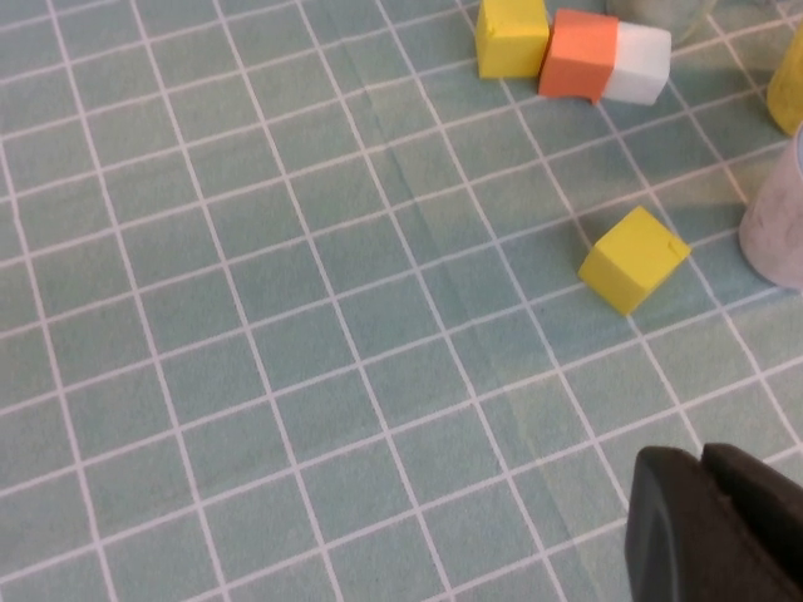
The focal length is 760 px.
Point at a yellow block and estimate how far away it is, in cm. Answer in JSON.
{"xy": [640, 253], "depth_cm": 38.0}
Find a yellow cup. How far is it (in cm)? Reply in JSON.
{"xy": [784, 93], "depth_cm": 44.1}
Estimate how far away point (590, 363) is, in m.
0.396
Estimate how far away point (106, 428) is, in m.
0.380
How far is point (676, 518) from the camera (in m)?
0.092
